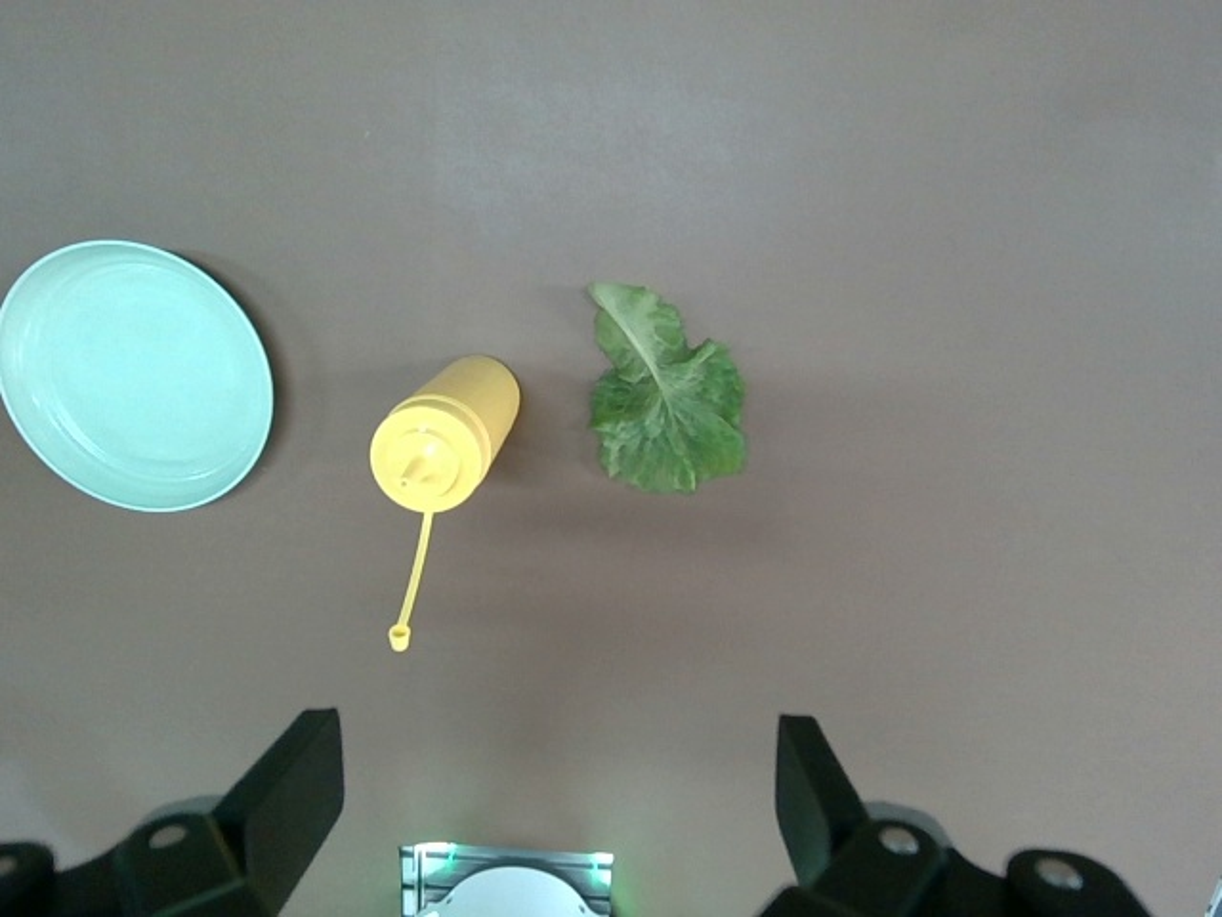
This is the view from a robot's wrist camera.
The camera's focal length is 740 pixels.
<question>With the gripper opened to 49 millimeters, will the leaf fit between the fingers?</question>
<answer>no</answer>
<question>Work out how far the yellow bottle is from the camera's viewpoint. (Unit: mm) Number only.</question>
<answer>395</answer>
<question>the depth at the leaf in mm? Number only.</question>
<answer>547</answer>
